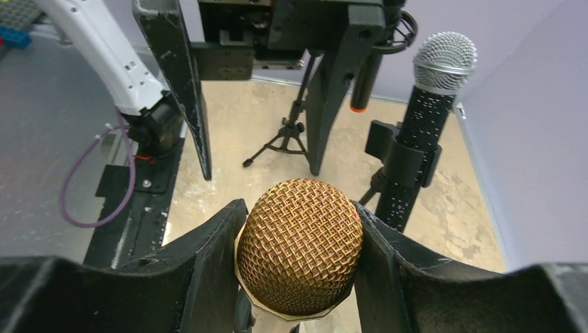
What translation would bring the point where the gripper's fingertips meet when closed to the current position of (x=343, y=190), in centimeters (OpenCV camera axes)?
(9.7, 1.7, 50.5)

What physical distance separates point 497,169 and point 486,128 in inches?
4.70

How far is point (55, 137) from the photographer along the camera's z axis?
567 mm

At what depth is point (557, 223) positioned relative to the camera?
1.915 ft

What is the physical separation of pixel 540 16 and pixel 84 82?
1011 millimetres

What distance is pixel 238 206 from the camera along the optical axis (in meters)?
0.129

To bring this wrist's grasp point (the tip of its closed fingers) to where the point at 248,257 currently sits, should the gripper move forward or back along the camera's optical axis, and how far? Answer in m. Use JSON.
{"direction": "back", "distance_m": 0.043}

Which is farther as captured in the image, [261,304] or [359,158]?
[359,158]

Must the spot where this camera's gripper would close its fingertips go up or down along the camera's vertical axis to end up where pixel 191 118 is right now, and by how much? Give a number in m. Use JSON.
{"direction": "up", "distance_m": 0.059}

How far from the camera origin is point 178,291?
0.063 m

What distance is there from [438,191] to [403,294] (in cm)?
70.4

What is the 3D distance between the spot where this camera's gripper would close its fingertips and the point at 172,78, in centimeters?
11.0

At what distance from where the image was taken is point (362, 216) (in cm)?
11.9

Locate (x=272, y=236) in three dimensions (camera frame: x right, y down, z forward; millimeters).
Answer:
(-9, 23, 103)

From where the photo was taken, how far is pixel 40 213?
49.8cm

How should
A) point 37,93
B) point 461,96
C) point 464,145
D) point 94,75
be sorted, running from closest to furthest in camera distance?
point 37,93 < point 94,75 < point 464,145 < point 461,96

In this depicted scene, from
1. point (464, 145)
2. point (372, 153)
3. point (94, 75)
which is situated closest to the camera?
point (372, 153)

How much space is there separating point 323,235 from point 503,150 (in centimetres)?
79.5

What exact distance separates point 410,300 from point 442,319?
12 millimetres

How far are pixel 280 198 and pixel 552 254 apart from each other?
71.0 cm

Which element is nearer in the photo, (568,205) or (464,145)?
(568,205)

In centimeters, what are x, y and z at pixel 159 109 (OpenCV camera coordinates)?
(-22.7, -9.8, 48.3)

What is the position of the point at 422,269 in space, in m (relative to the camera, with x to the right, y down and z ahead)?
(0.028, 0.023, 0.069)

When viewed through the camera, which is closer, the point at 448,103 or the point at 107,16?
the point at 448,103

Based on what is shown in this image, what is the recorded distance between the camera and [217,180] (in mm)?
603

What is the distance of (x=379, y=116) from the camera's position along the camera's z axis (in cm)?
78.6

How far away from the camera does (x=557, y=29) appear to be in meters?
0.636
